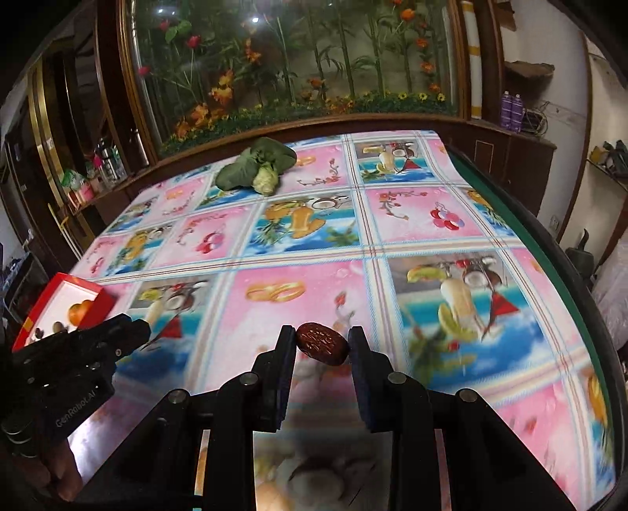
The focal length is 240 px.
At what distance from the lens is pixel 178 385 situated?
0.149 meters

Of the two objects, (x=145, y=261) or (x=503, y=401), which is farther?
(x=145, y=261)

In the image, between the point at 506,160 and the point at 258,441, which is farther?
the point at 506,160

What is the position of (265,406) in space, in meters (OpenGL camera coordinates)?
(-0.017, -0.042, -0.064)

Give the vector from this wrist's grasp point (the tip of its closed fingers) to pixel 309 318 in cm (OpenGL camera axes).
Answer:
(-0.9, -0.1, -5.5)

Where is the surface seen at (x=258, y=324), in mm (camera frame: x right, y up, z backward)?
(-49, -44, -186)

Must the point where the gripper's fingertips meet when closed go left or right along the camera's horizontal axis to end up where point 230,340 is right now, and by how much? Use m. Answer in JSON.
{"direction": "left", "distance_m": 0.072}

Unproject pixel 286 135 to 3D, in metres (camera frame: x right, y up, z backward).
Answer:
(-0.167, 0.662, -1.060)

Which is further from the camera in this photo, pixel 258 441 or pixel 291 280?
pixel 291 280

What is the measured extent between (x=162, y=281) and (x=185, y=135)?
129.0cm

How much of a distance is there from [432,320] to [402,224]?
0.129 m

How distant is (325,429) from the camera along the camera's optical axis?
0.400 feet

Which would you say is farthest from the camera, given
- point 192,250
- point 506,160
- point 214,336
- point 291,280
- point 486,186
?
point 506,160

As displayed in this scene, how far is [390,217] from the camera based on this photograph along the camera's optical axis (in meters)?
0.270

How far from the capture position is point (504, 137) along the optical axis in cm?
80.7

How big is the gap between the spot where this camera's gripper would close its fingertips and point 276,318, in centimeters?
6.9

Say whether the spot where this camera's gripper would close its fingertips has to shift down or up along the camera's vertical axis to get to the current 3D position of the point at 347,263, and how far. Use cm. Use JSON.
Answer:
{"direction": "up", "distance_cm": 4.2}

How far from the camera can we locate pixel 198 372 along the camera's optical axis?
0.158 meters

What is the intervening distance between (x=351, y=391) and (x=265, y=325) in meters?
0.085

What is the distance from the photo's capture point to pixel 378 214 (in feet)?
0.913

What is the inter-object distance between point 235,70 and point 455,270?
1324 mm

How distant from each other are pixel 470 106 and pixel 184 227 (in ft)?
4.623

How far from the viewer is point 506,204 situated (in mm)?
266

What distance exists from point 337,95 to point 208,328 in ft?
4.030

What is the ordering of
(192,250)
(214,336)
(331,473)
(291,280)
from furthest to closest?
(192,250), (291,280), (214,336), (331,473)

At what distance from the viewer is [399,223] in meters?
0.260

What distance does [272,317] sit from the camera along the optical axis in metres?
0.189
